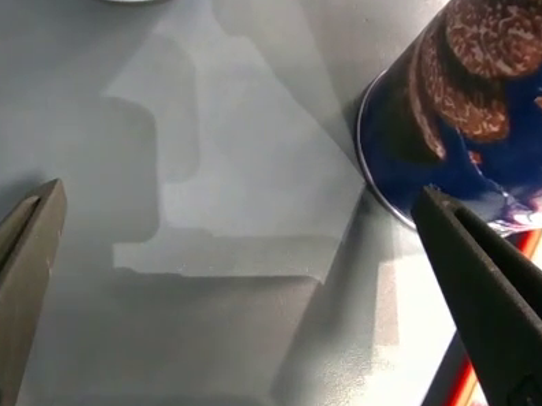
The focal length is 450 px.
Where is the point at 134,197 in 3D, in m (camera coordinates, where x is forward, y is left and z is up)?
(0.136, 0.042, 0.002)

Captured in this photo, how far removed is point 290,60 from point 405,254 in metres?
0.076

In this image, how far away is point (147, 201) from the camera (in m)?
0.136

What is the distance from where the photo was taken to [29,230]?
0.315 feet

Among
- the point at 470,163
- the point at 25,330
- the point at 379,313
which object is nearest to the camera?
the point at 25,330

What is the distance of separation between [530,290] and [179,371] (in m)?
0.090

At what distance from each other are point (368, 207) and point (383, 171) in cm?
1.3

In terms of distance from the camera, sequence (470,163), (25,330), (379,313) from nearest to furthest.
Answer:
(25,330) < (470,163) < (379,313)

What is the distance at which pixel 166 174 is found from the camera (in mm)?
140

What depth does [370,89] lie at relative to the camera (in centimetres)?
16.1

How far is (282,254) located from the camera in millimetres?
143

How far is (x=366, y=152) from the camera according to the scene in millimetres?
155

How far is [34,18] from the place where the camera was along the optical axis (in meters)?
0.143

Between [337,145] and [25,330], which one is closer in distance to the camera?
[25,330]

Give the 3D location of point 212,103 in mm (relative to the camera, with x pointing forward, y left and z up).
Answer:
(149, 20, 33)

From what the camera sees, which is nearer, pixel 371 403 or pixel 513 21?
pixel 513 21

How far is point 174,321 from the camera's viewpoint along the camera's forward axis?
13.1cm

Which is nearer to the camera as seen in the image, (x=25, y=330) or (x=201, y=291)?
(x=25, y=330)

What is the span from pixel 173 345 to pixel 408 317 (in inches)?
2.94

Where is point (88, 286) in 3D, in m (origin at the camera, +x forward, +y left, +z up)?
(0.126, 0.054, -0.025)

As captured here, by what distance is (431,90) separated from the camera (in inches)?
4.76

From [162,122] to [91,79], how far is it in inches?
1.08
